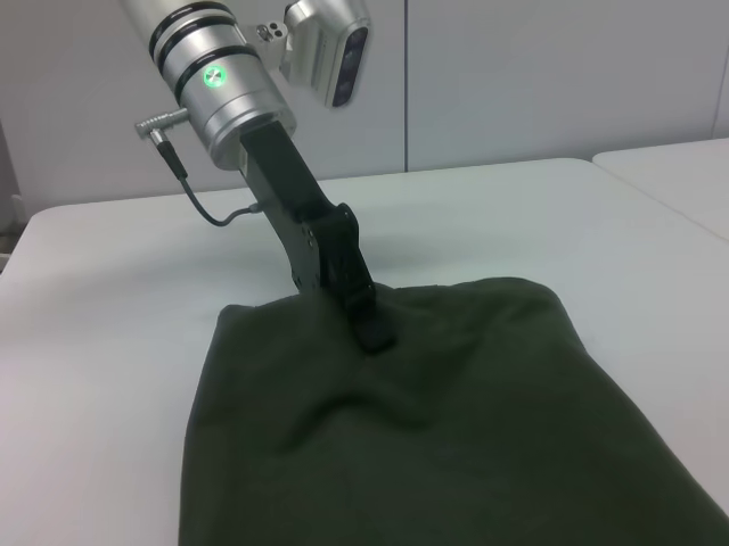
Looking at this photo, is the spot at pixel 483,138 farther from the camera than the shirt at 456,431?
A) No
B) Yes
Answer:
B
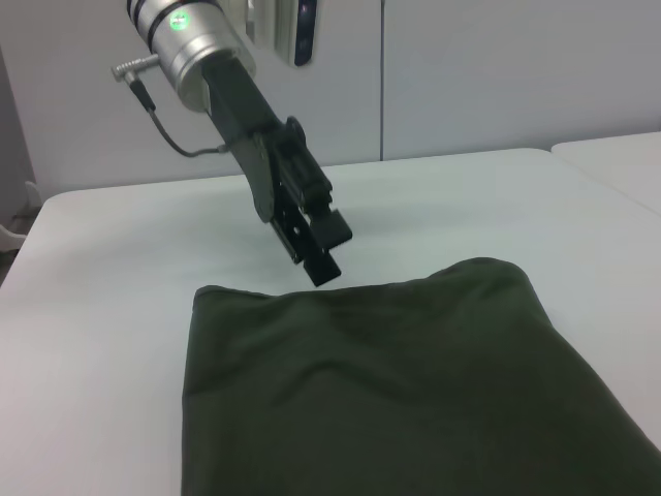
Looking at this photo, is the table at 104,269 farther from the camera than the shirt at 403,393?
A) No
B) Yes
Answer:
B
